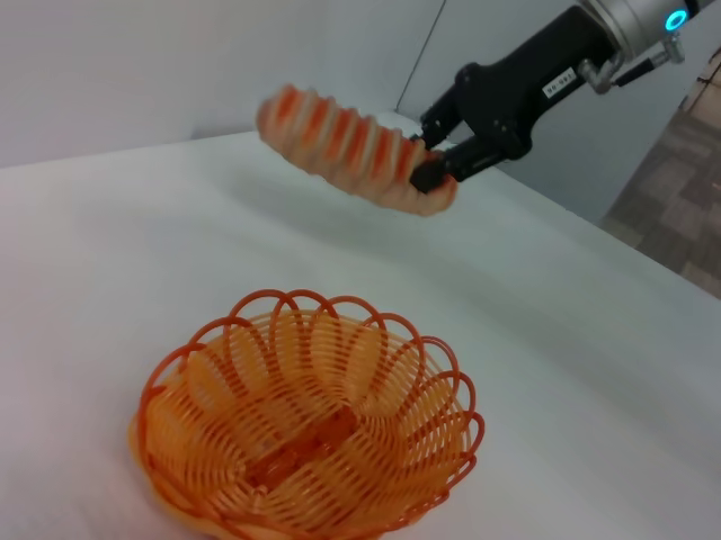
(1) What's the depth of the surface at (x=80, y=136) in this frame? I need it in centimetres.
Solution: 48.4 centimetres
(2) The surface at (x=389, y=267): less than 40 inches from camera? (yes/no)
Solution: yes
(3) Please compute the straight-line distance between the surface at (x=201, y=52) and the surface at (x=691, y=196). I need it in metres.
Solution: 3.962 metres
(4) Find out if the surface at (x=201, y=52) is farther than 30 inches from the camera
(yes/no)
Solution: no
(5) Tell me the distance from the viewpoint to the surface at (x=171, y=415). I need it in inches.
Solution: 11.6 inches
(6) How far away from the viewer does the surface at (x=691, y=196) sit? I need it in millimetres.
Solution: 3924 millimetres
